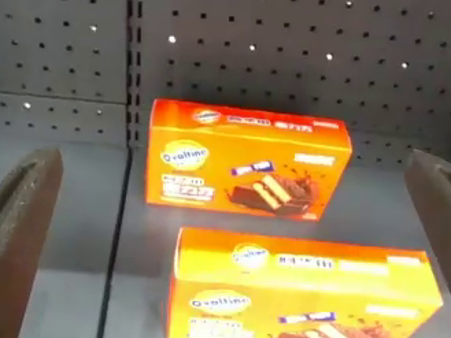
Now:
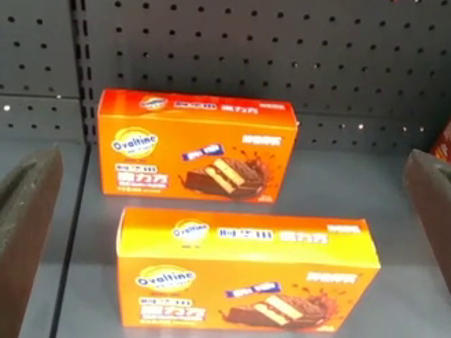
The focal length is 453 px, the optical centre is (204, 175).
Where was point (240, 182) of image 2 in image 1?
[287, 199]
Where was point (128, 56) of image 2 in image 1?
[179, 65]
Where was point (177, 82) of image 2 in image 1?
[226, 94]
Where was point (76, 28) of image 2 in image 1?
[130, 34]
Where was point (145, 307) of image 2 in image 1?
[194, 326]
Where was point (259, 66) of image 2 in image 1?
[312, 81]
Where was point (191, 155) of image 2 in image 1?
[240, 170]
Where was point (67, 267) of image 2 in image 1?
[110, 278]
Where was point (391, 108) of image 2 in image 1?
[442, 130]
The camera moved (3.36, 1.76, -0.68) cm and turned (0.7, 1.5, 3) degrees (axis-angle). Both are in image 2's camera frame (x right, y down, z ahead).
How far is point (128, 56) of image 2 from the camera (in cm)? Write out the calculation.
In image 1: (179, 65)
Lens distortion: small
Corrected for the turn = (179, 65) rotated by (-0.7, -1.5, -3) degrees = (162, 72)
Disparity in x = 162 − 128 = 34 px
Pixels from centre = 162 − 204 = -42 px
Depth = (focal length × move right − pixels from centre × move ahead) / disparity = (453 × 3.36 − (-42) × (-0.68)) / 34 = (1522.08 − 28.56) / 34 = 1493.52 / 34 = 43.9 cm
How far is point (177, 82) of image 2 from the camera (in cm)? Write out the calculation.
In image 1: (226, 94)
Lens distortion: small
Corrected for the turn = (226, 94) rotated by (-0.7, -1.5, -3) degrees = (210, 99)
Disparity in x = 210 − 177 = 33 px
Pixels from centre = 210 − 204 = 6 px
Depth = (focal length × move right − pixels from centre × move ahead) / disparity = (453 × 3.36 − 6 × (-0.68)) / 33 = (1522.08 − (-4.08)) / 33 = 1526.16 / 33 = 46.2 cm
